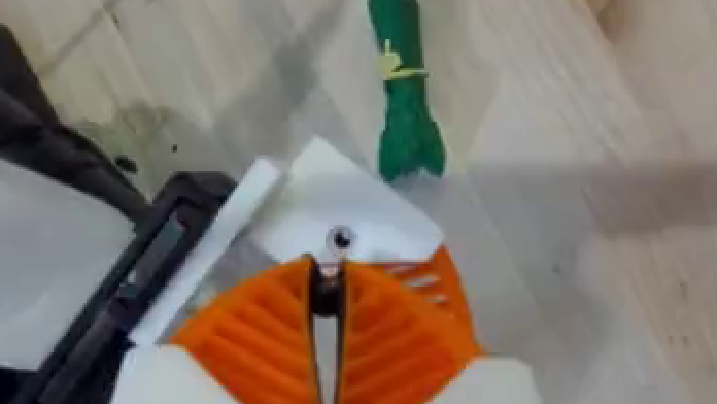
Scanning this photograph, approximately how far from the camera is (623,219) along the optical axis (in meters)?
0.398

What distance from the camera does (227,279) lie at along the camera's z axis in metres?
0.239

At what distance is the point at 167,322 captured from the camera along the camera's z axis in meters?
0.229

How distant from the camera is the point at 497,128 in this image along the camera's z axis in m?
0.407

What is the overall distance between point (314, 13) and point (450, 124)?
0.097 metres

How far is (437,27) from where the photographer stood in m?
0.412

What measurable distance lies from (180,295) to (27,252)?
0.151 feet

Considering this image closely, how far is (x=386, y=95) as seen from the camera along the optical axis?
398 millimetres

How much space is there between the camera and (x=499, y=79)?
0.407m

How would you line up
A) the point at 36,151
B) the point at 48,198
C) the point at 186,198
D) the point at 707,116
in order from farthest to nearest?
the point at 707,116 → the point at 36,151 → the point at 186,198 → the point at 48,198

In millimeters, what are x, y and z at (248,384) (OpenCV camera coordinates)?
(-23, 38, 154)

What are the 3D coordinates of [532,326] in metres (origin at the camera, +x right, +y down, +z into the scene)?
(0.092, 0.067, 0.405)

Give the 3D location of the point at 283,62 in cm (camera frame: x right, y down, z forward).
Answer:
(-4.2, -7.7, 42.3)

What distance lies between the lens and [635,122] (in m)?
0.398

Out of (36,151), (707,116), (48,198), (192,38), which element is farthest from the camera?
(192,38)

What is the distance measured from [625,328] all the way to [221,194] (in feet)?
0.810

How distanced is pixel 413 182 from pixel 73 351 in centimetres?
22.5

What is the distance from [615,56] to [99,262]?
28.5 cm

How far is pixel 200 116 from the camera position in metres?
0.430

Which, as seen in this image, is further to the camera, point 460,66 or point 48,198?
point 460,66

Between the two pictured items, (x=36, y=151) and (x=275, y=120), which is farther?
(x=275, y=120)

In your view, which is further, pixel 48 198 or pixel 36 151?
pixel 36 151

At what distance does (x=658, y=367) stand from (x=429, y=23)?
0.216 meters
